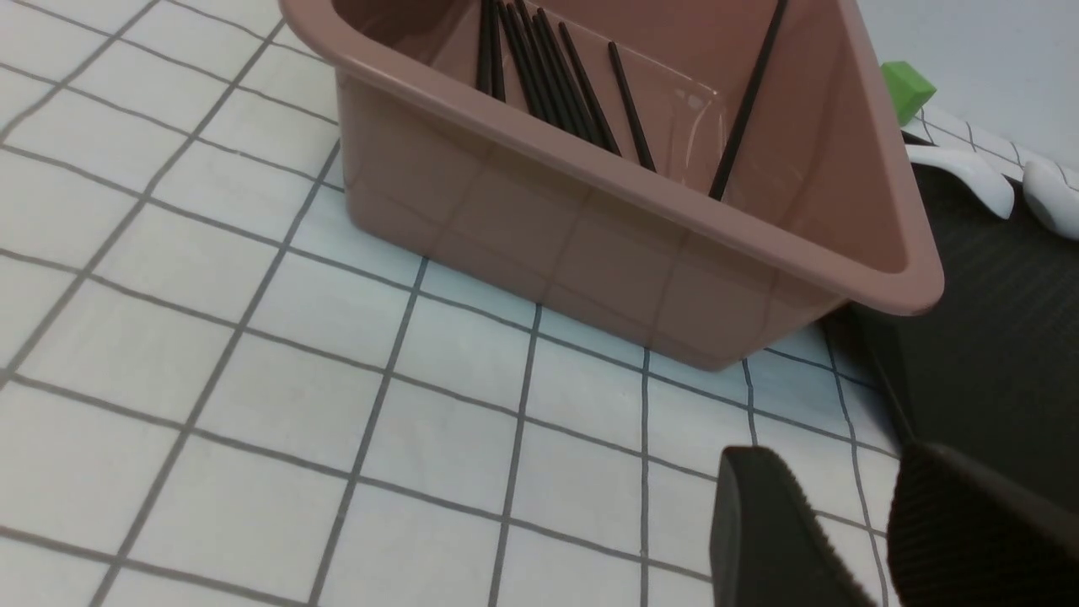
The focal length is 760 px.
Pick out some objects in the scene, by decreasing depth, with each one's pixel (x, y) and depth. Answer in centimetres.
1. green block: [908, 90]; 53.8 cm
2. white plastic spoon: [994, 190]; 50.3 cm
3. black stick: [515, 42]; 41.6 cm
4. black stick: [725, 167]; 41.6 cm
5. black stick: [572, 102]; 39.9 cm
6. black stick: [645, 158]; 39.4 cm
7. black stick: [544, 94]; 39.2 cm
8. black tray: [990, 374]; 38.0 cm
9. black stick: [483, 83]; 37.6 cm
10. pink plastic bin: [820, 209]; 31.2 cm

